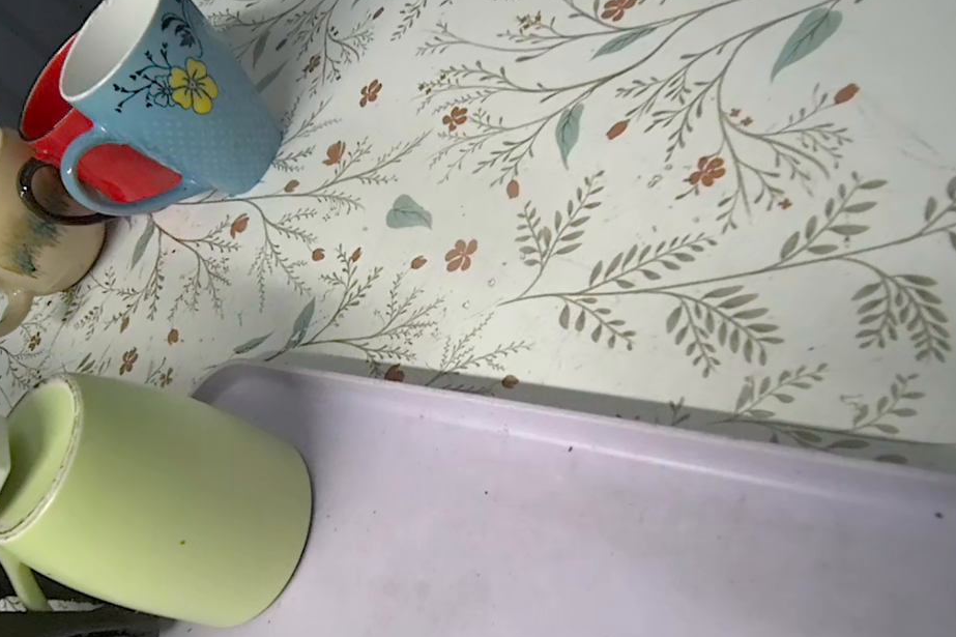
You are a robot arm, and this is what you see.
Would a camera move just long enough to touch the tan mug near (6, 243) be too short to touch the yellow-green mug near (151, 502)?
Answer:
no
Is it true that the red mug near (117, 170) is anywhere but the left half of the image?
Answer:
no
Suppose two copies of the blue flowered mug near (158, 84) slid sideways at the same speed in opposite directions. Which way, left or right, is the one that exits the photo first going?
Answer:
left
